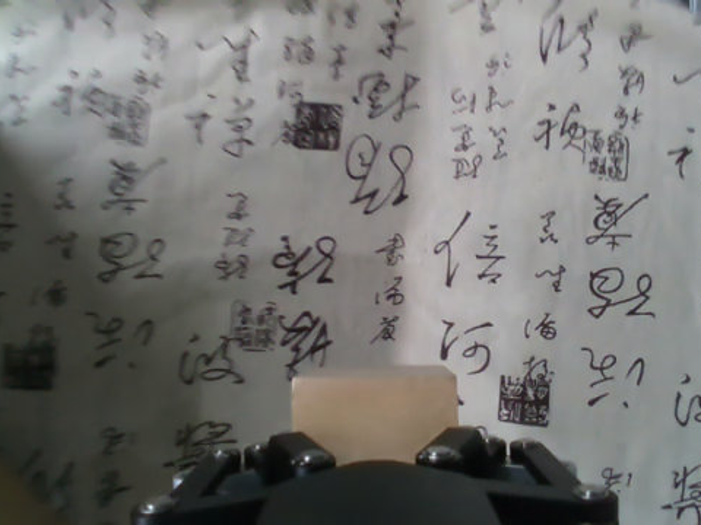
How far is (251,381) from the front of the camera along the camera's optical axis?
41.4cm

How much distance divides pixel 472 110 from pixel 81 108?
0.25 meters

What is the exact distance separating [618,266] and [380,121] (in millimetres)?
177

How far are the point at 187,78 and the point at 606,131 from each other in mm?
271

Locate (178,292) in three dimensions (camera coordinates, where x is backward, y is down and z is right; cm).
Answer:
(-42.0, 1.9, -10.7)

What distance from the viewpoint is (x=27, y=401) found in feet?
1.38

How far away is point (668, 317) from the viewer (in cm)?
40.5

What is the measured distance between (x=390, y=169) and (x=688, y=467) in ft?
0.85

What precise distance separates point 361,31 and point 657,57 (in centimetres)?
19.2

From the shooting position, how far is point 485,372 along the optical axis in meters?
0.41

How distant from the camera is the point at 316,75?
1.395ft

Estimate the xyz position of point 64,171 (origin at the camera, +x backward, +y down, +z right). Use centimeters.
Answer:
(-42.9, -5.8, -18.0)

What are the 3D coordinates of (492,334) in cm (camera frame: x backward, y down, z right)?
(-40.8, 4.5, 8.9)

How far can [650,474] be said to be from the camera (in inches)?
15.69

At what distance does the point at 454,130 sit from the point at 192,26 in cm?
18.1

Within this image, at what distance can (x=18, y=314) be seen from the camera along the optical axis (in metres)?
0.42

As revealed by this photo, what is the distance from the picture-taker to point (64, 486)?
0.42m

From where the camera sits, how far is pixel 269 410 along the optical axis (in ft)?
1.35
